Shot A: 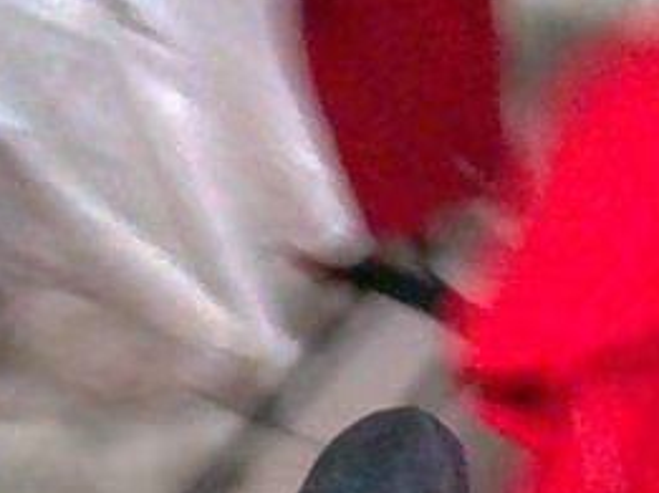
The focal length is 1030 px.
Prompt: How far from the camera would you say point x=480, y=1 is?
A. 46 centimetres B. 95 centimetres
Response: B

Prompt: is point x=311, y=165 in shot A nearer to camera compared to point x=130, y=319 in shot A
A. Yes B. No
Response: B

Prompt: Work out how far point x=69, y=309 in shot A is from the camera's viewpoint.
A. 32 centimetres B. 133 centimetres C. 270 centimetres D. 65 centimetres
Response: D

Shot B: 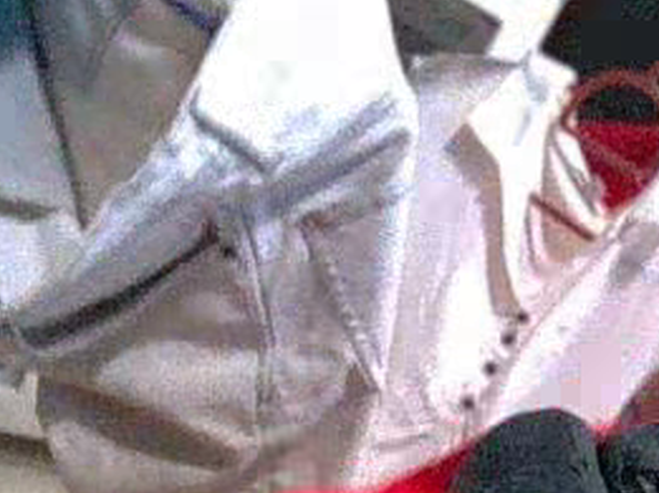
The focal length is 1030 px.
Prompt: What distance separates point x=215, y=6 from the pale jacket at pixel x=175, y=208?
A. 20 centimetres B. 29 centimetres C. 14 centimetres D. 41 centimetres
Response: C

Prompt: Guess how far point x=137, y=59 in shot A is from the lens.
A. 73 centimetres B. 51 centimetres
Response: A

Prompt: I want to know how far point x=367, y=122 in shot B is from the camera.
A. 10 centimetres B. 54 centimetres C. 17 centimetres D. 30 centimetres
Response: B

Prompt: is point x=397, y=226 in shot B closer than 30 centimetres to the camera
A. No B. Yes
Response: A

